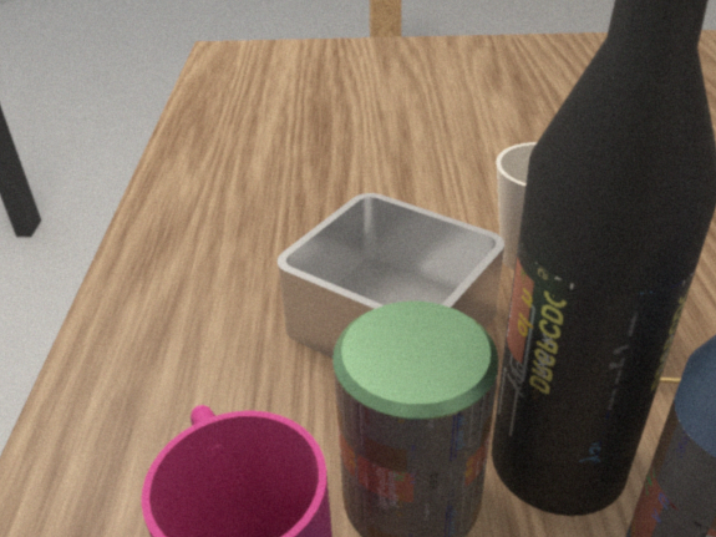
(1) is the camera less than 30 centimeters away from the bin seen at (385, 268)
Answer yes or no.
Solution: no
(2) Which is farther from the spot the photo was taken from, the can seen at (414, 424) or the surface at (329, 249)?
Solution: surface at (329, 249)
(3) what depth is the mug seen at (240, 510) at
Give it in cm. Leave out the unit.
Solution: 34.1
(4) Calculate the distance from the mug seen at (240, 510) to the can seen at (414, 424). Give it in cm. Leave out the unit.
Solution: 10.6
(5) please estimate depth for the surface at (460, 384)
Give it in cm. Leave out the unit.
Solution: 29.9
(6) Looking at this photo, what's the depth of the surface at (223, 114), in cm? Leave out the unit.
Solution: 77.5
